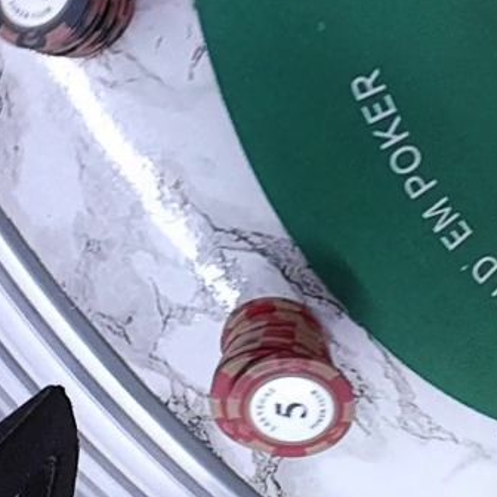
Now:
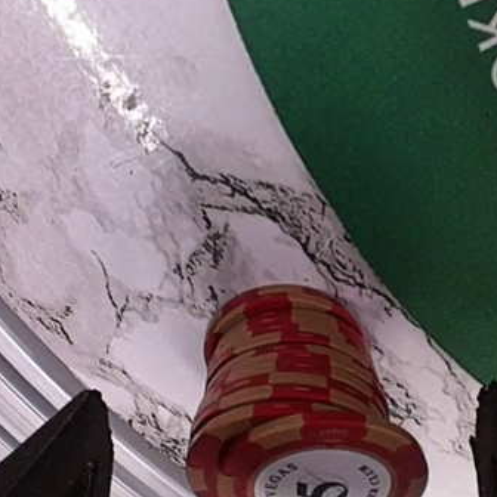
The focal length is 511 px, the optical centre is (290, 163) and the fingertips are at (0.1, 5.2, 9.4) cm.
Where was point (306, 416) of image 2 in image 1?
[277, 356]
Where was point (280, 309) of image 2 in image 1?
[267, 311]
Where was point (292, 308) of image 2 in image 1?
[275, 310]
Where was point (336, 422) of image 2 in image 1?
[295, 359]
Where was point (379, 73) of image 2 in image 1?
[321, 165]
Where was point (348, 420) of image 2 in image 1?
[302, 359]
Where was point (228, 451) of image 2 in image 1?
[234, 383]
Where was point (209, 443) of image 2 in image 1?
[223, 379]
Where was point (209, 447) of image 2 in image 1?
[223, 382]
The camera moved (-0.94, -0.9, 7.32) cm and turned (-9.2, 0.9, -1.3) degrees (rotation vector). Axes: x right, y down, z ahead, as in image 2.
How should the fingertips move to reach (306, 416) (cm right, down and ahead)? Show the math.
Same point in image 1: (277, 356)
Lens distortion: significant, but it mostly cancels in the depth
Corrected for the turn = (277, 356) rotated by (9.2, -0.9, 1.3) degrees = (266, 267)
Disparity in y = 267 − 416 = -149 px
Pixels from centre = 267 − 163 = 104 px
Depth = (focal length × move down − pixels from centre × move ahead) ÷ disparity = (511 × (-0.9) − 104 × 7.32) ÷ (-149) = (-459.9 − 761.28) ÷ (-149) = -1221.18 ÷ (-149) = 8.2 cm
Right of the camera ≈ 0.3 cm
Down from the camera ≈ 4.4 cm
Offset = (right, down, depth) − fingertips = (0.3, 4.4, 8.2) − (0.1, 5.2, 9.4) = (0.2, -0.8, -1.2) cm
Would the fingertips close on that exact spot? maybe
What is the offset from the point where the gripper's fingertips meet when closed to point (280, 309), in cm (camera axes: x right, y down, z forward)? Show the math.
Same point in image 1: (267, 311)
Lens distortion: small
Corrected for the turn = (267, 311) rotated by (9.2, -0.9, 1.3) degrees = (257, 225)
Disparity in y = 225 − 309 = -84 px
Pixels from centre = 225 − 163 = 62 px
Depth = (focal length × move down − pixels from centre × move ahead) ÷ disparity = (511 × (-0.9) − 62 × 7.32) ÷ (-84) = (-459.9 − 453.84) ÷ (-84) = -913.74 ÷ (-84) = 10.9 cm
Right of the camera = (x − centre x) × depth ÷ focal length = (280 − 290) × 10.9 ÷ 511 = -0.2 cm
Down from the camera = (y − centre y) × depth ÷ focal length = (309 − 163) × 10.9 ÷ 511 = 3.1 cm
Offset = (right, down, depth) − fingertips = (-0.2, 3.1, 10.9) − (0.1, 5.2, 9.4) = (-0.3, -2.1, 1.5) cm
Would the fingertips close on that exact spot? no
